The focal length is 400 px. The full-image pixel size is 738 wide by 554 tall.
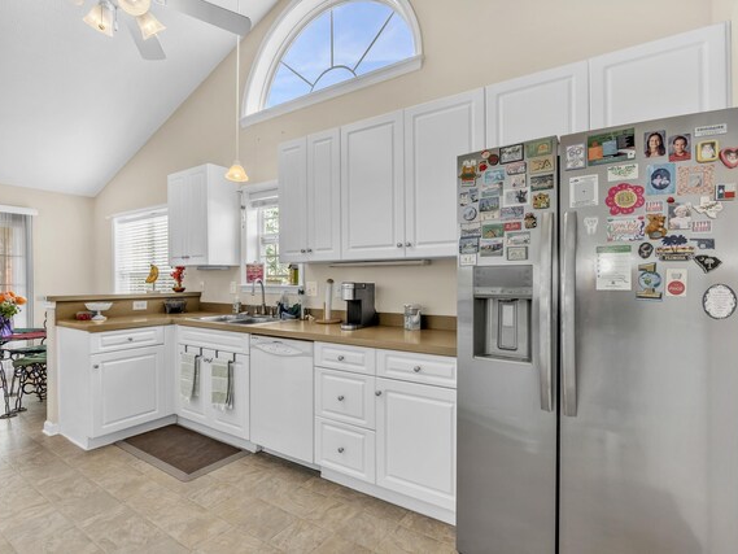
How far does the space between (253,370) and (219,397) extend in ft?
1.31

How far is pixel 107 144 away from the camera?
4.89 m

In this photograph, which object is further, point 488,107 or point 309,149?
point 309,149

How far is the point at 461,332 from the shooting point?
5.86 feet

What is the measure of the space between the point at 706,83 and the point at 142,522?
11.2 ft

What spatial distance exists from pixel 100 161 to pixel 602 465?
6066mm

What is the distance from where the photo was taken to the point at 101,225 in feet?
18.6

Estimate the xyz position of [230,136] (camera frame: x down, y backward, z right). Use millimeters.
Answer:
(-1451, -4151, -1436)

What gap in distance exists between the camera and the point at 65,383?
3.24 m

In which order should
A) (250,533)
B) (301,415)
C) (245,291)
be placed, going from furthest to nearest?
(245,291) > (301,415) > (250,533)

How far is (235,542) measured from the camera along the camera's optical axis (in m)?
1.97

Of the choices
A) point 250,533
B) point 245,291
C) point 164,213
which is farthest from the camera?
point 164,213

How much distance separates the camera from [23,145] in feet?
14.9

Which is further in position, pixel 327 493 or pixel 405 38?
pixel 405 38

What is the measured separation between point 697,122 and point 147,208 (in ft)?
17.4

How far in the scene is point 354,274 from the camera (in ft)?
10.5

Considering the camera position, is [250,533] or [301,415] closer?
[250,533]

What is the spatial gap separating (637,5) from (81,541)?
4023 mm

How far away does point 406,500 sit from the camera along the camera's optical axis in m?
2.21

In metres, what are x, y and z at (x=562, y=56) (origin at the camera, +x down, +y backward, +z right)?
(-1.32, -2.36, 1.16)

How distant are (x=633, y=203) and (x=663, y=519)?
109 cm

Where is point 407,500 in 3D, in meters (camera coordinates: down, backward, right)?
(1.24, -2.21, 0.22)

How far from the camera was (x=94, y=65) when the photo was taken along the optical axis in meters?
3.86
